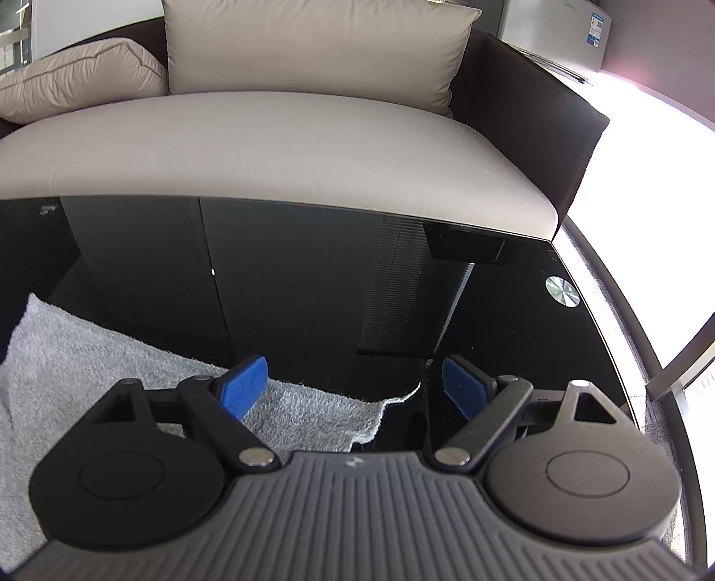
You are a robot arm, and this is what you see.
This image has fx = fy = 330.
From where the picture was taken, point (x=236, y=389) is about 102 millimeters away.
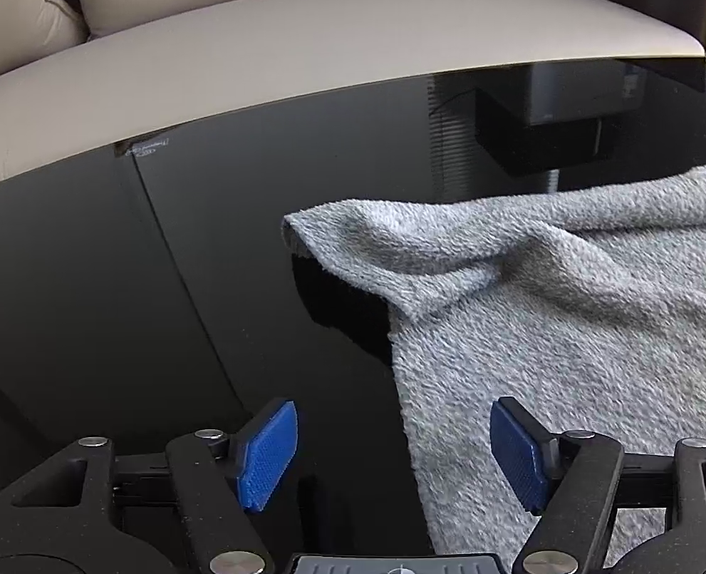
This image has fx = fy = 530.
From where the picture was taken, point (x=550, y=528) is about 68 millimeters away.
